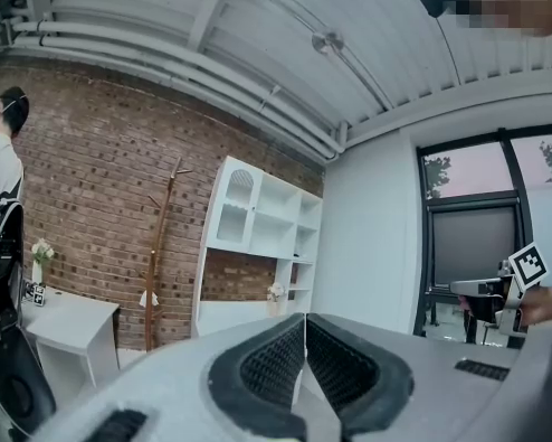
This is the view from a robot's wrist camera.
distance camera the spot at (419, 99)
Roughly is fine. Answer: About 115 centimetres.
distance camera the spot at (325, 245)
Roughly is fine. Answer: About 189 centimetres.
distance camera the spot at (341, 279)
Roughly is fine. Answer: About 158 centimetres.
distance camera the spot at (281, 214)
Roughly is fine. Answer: About 167 centimetres.
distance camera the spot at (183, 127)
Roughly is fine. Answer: About 132 centimetres.
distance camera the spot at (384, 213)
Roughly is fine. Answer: About 138 centimetres.
